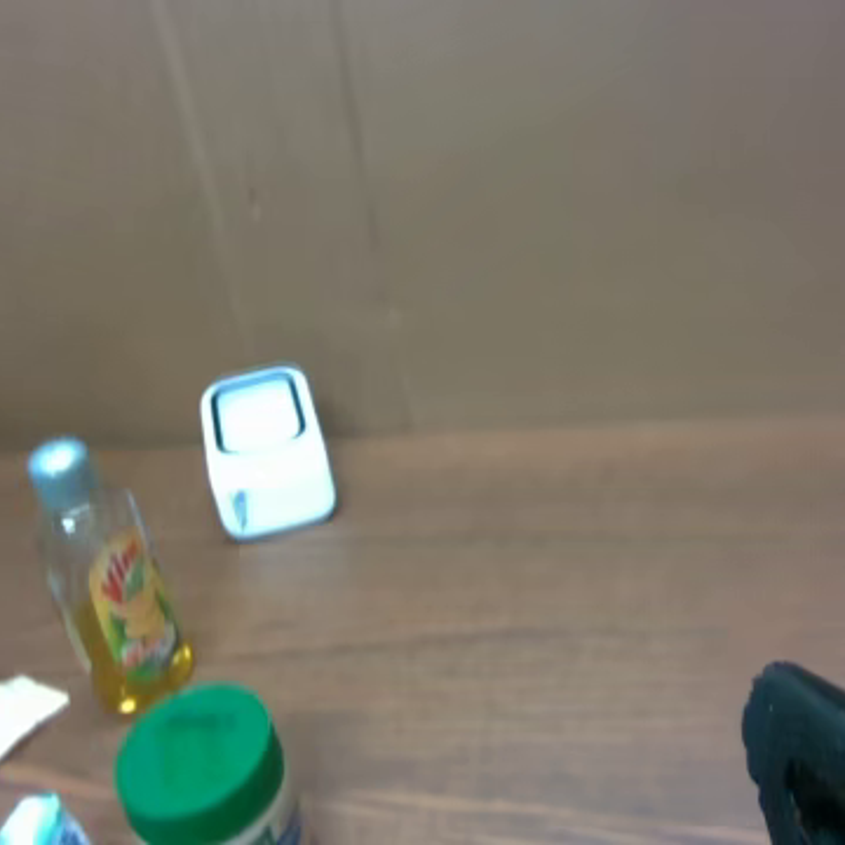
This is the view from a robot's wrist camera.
[request] To get the green-lidded jar out of the picture by the longest sideways route, do I slide it right or left?
A) right
B) left
[reply] A
[request] Which direction, left or right, would the green-lidded jar travel in this view if relocated to the gripper's other side?
A) right
B) left
[reply] A
[request] Swiping the yellow bottle at (111, 592) away from the gripper: left or right, from the camera's view?
A) left
B) right
[reply] A
